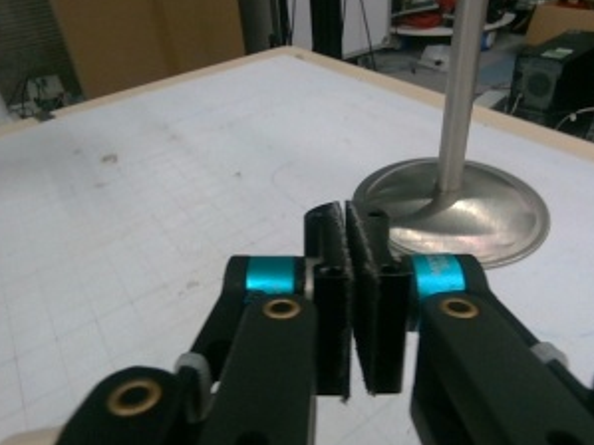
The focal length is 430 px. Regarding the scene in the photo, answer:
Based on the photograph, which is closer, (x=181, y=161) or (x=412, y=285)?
(x=412, y=285)

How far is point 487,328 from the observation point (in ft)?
0.200

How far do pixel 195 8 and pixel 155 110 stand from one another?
151.6cm

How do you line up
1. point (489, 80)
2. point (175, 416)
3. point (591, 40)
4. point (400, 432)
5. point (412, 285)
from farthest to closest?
point (489, 80) > point (591, 40) > point (400, 432) > point (412, 285) > point (175, 416)

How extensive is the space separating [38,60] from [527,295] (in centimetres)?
284.0

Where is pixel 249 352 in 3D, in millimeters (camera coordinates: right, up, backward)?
(-6, -17, -57)

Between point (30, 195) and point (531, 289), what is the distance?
43.6cm

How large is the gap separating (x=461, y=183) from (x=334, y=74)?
34.2 centimetres

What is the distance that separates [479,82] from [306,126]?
6.690 feet

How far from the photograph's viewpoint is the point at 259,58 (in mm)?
739

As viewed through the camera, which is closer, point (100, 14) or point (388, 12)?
point (100, 14)

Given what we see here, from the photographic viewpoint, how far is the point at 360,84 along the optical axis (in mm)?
576

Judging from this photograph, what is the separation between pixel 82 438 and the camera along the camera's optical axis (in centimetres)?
4.6

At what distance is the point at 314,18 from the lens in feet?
4.656

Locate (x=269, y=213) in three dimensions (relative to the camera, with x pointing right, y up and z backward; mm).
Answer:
(-23, 7, -355)

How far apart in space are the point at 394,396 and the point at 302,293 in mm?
166

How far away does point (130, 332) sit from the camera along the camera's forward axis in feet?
0.877

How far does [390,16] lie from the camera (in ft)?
8.105

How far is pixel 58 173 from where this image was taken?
450 millimetres

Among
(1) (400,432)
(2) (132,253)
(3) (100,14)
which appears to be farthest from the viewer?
(3) (100,14)

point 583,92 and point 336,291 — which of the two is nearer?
point 336,291

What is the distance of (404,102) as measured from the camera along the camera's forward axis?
51.5 cm

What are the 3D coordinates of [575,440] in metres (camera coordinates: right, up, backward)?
(0.028, -0.022, -0.044)
